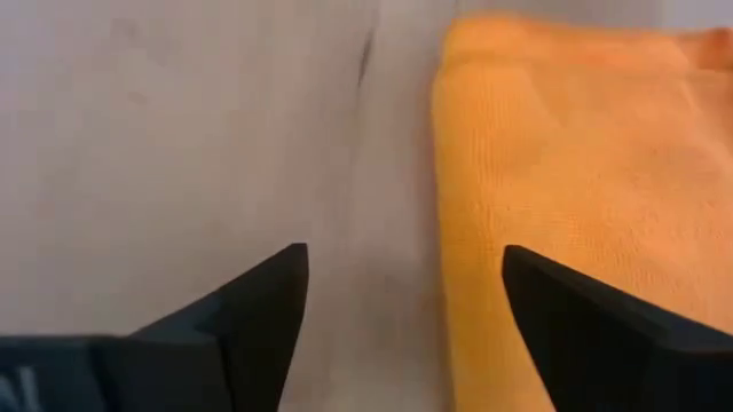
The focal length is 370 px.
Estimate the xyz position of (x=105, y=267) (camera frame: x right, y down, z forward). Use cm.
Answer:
(-8.7, 2.0, 12.4)

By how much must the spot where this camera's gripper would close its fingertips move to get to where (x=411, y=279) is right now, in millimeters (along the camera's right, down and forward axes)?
(6, 9, 34)

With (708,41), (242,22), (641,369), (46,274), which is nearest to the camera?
(641,369)

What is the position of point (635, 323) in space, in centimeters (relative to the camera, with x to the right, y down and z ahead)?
(4.8, 2.1, 6.6)

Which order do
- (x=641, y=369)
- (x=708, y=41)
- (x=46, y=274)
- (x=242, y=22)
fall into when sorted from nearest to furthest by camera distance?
(x=641, y=369) → (x=46, y=274) → (x=242, y=22) → (x=708, y=41)

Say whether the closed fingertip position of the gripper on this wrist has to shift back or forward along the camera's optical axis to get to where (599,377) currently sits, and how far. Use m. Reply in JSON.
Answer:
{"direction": "back", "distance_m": 0.043}

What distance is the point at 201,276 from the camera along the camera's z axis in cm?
12.9

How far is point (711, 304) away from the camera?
0.15 meters

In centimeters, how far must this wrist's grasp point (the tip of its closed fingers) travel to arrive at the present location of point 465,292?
3.2

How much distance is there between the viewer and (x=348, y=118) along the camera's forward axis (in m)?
0.15

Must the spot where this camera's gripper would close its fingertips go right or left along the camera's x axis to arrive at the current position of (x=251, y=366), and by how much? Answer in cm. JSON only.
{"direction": "left", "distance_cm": 3.4}

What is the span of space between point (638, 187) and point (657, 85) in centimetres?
5.1

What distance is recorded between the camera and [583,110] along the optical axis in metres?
0.15

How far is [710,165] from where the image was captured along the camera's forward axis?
6.46 inches

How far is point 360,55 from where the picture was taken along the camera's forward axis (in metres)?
0.16

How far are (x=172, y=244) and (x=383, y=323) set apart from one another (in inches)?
3.13

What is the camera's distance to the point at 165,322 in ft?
0.22

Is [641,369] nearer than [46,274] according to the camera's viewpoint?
Yes

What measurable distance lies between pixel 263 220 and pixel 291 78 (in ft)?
0.19

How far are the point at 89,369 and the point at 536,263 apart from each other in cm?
9.2

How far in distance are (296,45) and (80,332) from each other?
128mm

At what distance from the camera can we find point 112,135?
0.434ft

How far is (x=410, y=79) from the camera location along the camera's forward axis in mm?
161

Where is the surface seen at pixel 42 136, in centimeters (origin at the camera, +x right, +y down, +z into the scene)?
(-11.2, -2.4, 12.8)

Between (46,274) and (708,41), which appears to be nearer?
(46,274)

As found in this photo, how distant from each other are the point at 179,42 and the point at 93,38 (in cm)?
3.0

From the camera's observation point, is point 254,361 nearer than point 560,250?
Yes
